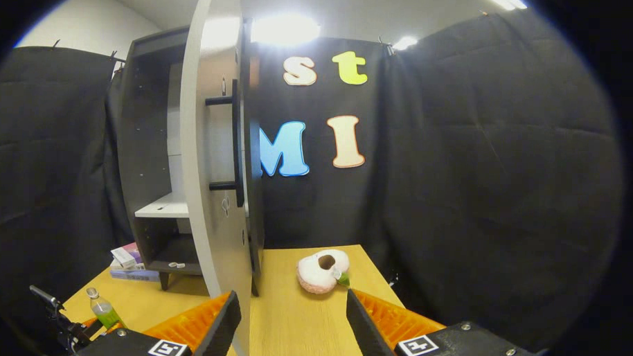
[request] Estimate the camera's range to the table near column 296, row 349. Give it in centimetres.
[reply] Maybe 38.5 centimetres.
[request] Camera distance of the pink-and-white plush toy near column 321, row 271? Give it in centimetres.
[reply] Depth: 63.4 centimetres.
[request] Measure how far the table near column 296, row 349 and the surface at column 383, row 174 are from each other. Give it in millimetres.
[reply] Close to 975 millimetres.
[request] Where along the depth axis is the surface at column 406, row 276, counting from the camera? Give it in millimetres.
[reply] It's about 927 millimetres away.
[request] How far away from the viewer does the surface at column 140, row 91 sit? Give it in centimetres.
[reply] Roughly 45.3 centimetres from the viewpoint.
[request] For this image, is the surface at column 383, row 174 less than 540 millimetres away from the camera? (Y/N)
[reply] N
